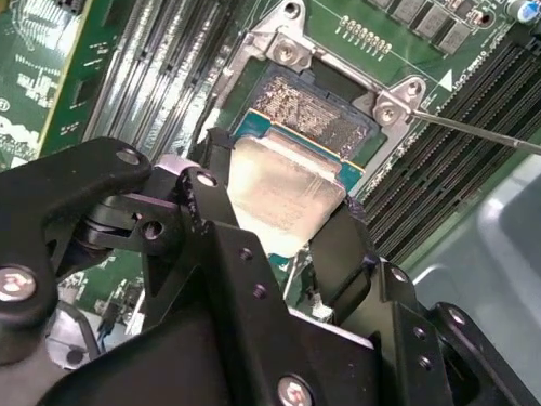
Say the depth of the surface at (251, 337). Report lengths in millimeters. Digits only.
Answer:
67
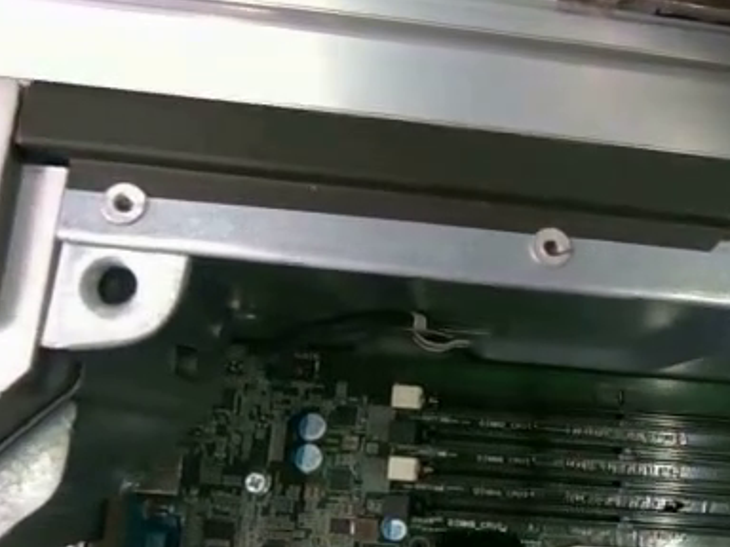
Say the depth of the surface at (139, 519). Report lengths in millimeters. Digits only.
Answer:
216
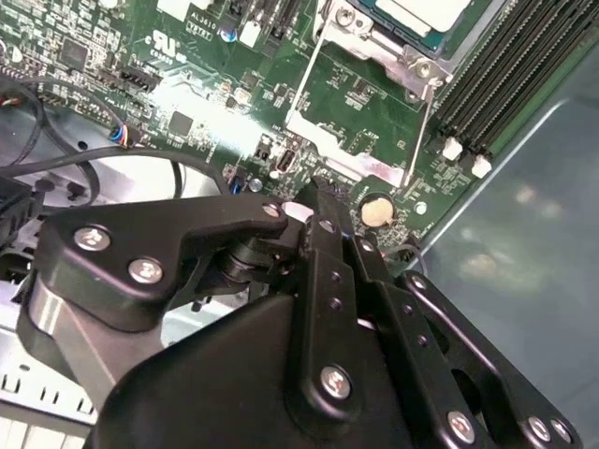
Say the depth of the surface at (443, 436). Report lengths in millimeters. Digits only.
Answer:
63
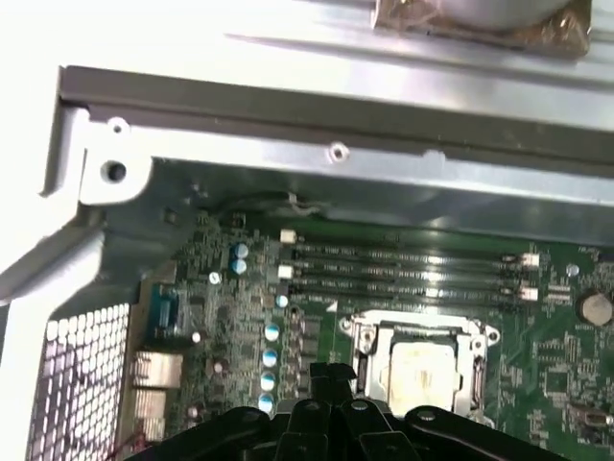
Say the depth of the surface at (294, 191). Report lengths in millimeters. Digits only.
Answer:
187
